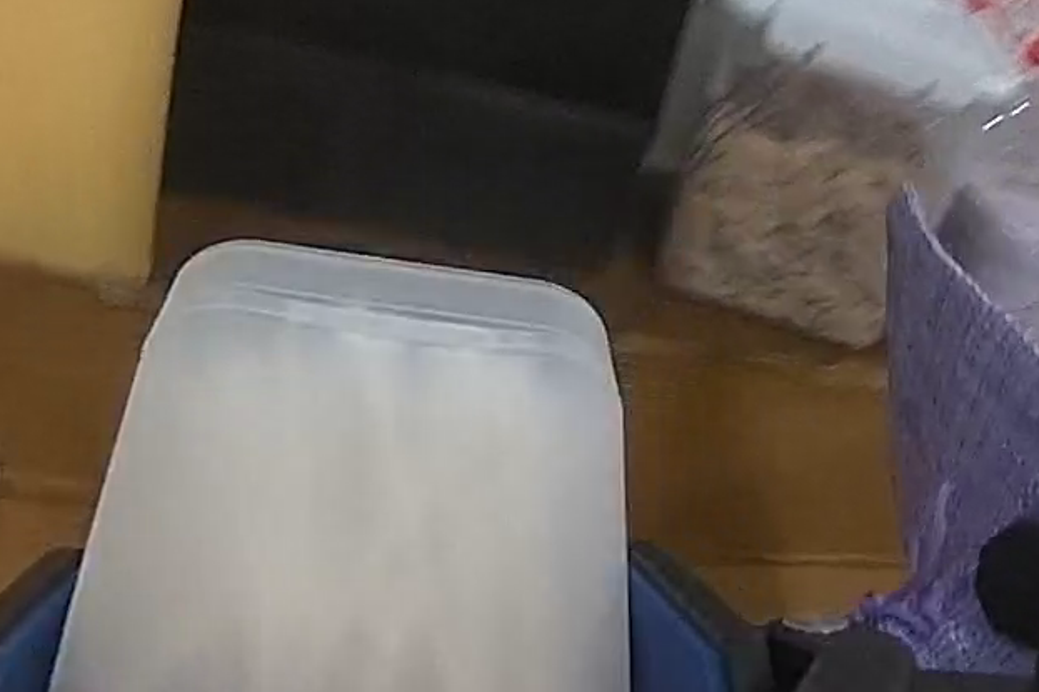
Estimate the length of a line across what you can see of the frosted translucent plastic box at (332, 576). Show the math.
Actual size ≈ 5.7 cm
Edges: (79, 573), (626, 581)
Size in pixels = √((626 - 79)² + (581 - 573)²) = 547 px
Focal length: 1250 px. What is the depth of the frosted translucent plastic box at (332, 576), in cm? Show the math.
Depth = focal length × actual size / size in pixels = 1250 × 5.7 / 547 = 13.0 cm
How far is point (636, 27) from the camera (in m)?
0.423
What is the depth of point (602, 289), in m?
0.463
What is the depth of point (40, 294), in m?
0.276
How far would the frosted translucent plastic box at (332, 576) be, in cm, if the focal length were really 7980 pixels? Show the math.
Depth = focal length × actual size / size in pixels = 7980 × 5.7 / 547 = 83.2 cm
